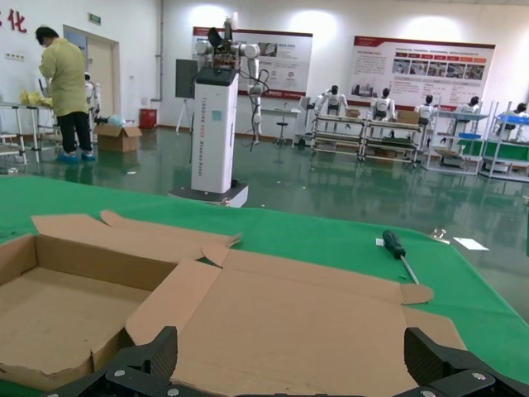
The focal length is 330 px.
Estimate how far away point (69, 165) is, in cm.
426.1
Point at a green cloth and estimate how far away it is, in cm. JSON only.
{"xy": [491, 328], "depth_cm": 43.3}
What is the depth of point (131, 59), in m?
6.403
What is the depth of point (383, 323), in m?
0.358
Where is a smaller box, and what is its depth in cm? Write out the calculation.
Position in the image: (114, 138)
Endpoints: (98, 137), (138, 140)
Size in pixels = √((138 − 98)² + (140 − 137)²) = 40 px
True size ≈ 64.2 cm
Depth = focal length × true size / size in pixels = 330 × 64.2 / 40 = 529.6 cm
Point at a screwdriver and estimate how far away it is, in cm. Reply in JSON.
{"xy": [392, 243], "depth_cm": 64.6}
